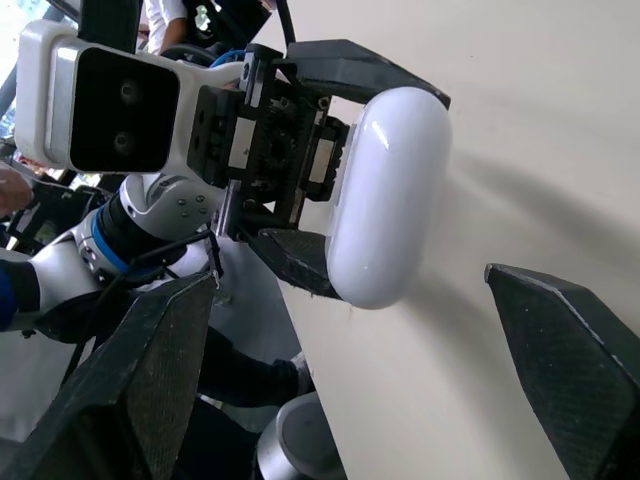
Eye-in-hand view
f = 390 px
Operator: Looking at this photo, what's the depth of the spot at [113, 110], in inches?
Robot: 5.6 inches
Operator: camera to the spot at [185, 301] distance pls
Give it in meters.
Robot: 0.082 meters
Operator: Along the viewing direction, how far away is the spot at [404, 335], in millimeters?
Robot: 199 millimeters
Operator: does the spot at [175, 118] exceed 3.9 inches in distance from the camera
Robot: Yep
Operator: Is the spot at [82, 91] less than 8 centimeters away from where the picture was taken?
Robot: Nope
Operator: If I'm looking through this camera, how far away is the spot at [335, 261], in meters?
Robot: 0.091 meters
